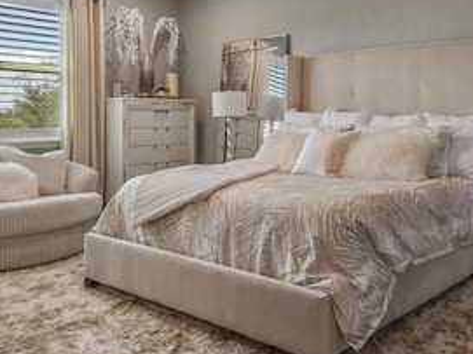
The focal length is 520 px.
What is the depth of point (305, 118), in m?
4.52
